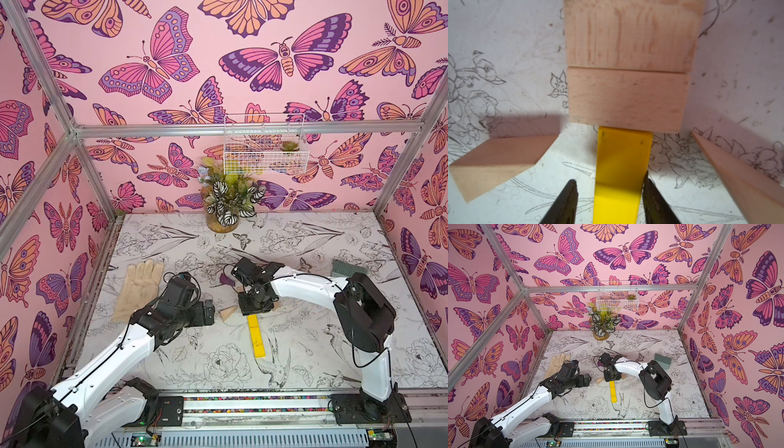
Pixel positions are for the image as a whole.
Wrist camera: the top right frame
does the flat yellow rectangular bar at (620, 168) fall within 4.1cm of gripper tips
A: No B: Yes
B
